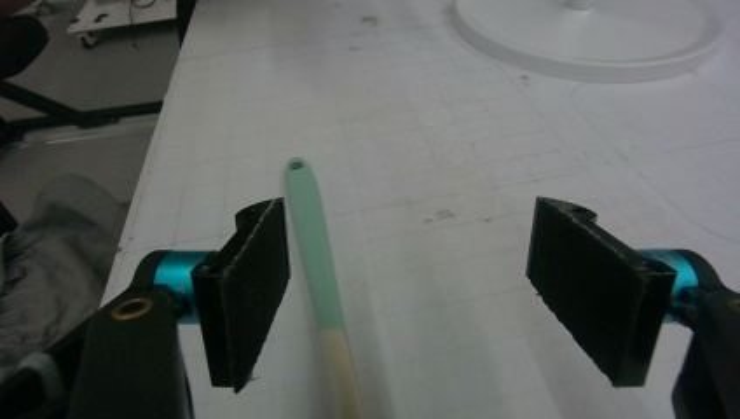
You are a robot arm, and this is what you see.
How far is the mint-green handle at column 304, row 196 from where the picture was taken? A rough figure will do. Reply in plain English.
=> Along the camera's viewing axis, the mint-green handle at column 304, row 196 is 20 cm out.
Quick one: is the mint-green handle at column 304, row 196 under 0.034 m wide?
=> yes
